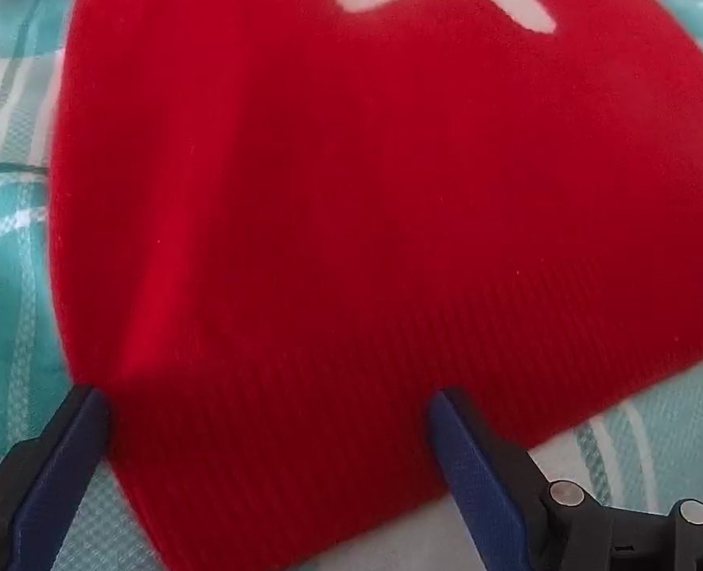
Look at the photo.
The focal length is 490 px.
[request] Find the depth of the spot at (304, 54). Use cm.
[reply] 16.0 cm
[request] Which of the spot at (380, 178) and the spot at (62, 281) is at the greater distance from the camera?
[reply] The spot at (380, 178)
[request] How far back from the lens is the spot at (88, 328) (cm)?
[reply] 10.5 cm
